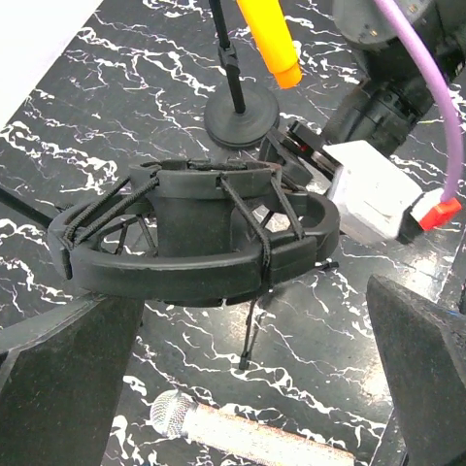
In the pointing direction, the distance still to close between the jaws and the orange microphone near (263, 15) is 27.8 cm.
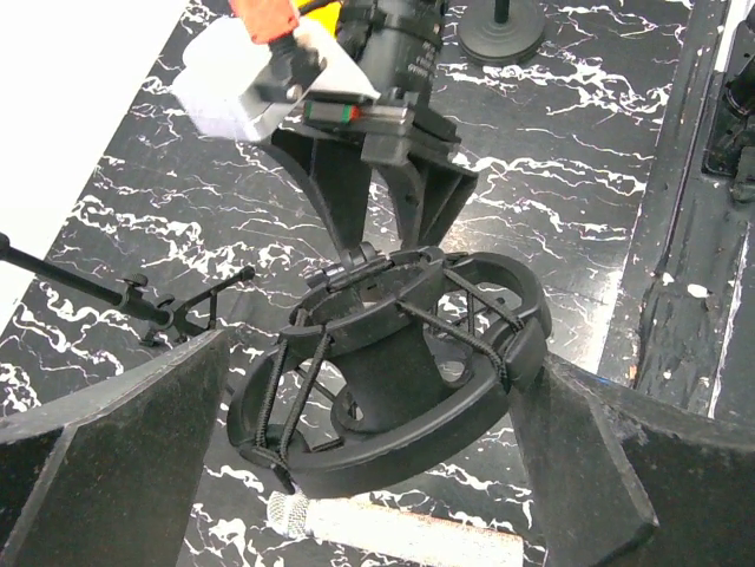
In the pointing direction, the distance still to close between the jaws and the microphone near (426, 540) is 0.6 cm.
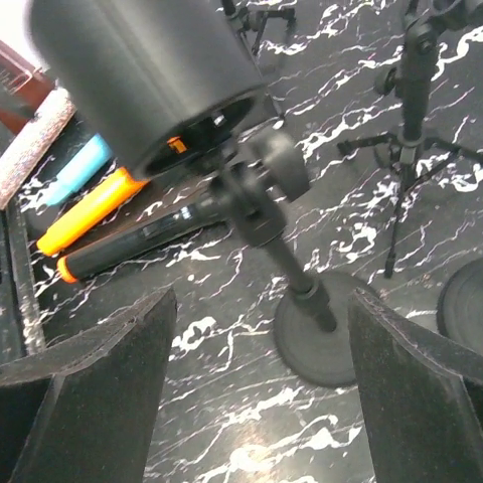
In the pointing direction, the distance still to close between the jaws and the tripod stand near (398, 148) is 19.6 cm.
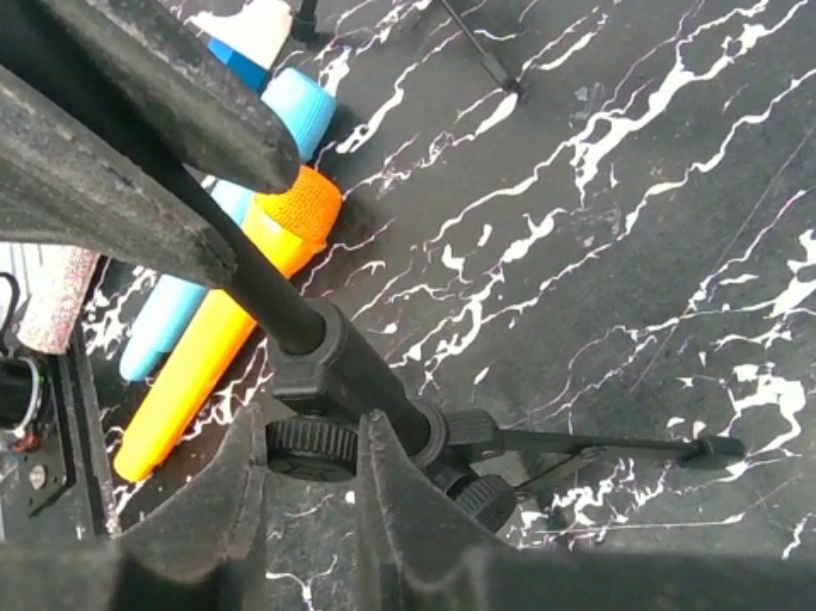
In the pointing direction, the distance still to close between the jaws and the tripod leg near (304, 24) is 35.4 cm.
